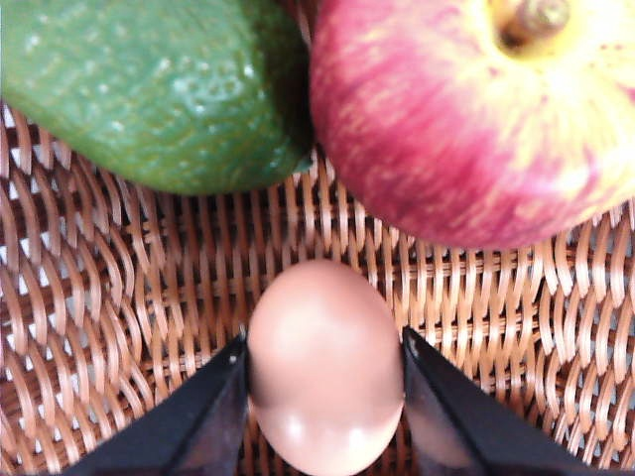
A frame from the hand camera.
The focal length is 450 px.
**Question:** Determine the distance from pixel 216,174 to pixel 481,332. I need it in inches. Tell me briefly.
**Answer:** The segment joining pixel 216,174 and pixel 481,332 has a length of 3.9 inches.

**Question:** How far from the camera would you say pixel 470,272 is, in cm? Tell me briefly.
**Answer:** Along the camera's viewing axis, pixel 470,272 is 14.2 centimetres out.

